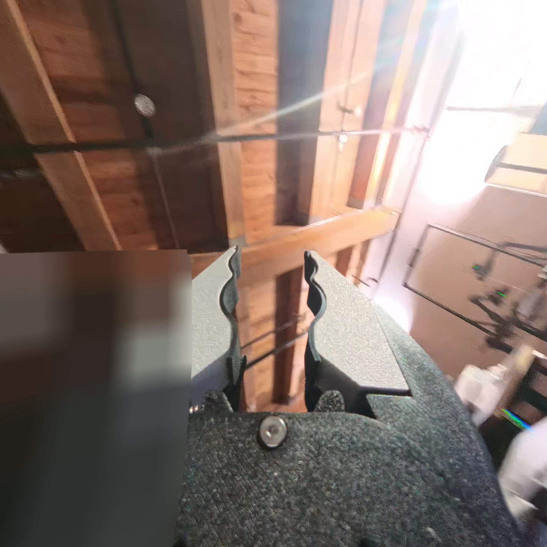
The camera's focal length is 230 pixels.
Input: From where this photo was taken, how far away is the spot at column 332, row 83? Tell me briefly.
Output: 238 cm or so.
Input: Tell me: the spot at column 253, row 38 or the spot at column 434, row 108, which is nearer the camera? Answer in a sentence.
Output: I'd say the spot at column 253, row 38.
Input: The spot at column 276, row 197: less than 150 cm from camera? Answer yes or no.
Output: No.
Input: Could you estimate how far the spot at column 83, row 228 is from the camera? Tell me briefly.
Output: Approximately 177 cm.
